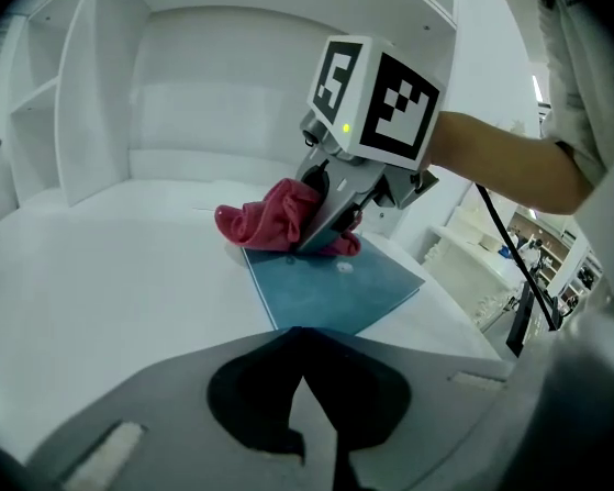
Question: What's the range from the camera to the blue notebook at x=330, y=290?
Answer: roughly 15.4 cm

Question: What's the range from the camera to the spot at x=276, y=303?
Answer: roughly 13.4 cm

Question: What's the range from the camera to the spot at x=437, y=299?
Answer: roughly 20.5 cm

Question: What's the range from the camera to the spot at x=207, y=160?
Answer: roughly 36.5 cm

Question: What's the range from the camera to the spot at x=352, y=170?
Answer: roughly 12.0 cm

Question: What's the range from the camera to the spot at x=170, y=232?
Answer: roughly 17.9 cm

